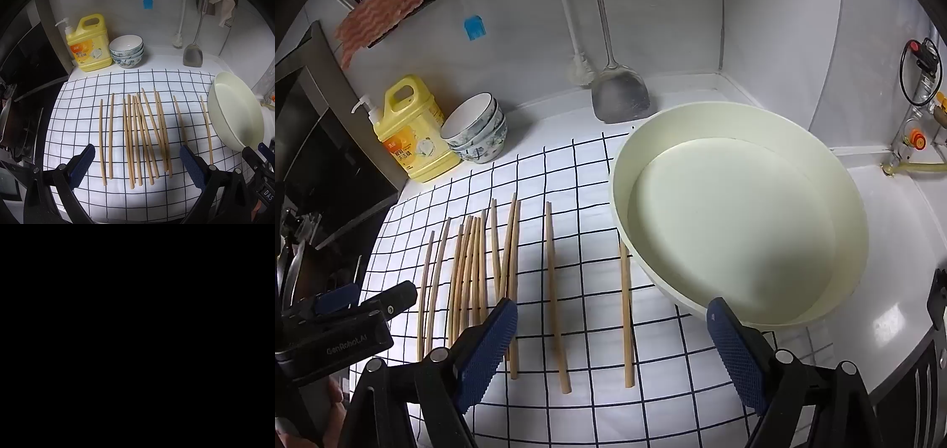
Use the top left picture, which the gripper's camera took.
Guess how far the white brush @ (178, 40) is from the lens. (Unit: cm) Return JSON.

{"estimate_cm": 33.0}

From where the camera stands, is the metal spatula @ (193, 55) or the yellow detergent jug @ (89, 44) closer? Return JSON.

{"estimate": "yellow detergent jug"}

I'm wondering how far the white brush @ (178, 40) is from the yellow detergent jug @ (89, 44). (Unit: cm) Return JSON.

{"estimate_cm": 33.9}

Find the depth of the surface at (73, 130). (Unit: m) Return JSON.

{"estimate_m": 0.263}

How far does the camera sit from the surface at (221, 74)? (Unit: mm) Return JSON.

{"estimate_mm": 263}

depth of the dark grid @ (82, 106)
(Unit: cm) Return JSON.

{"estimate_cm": 29.7}

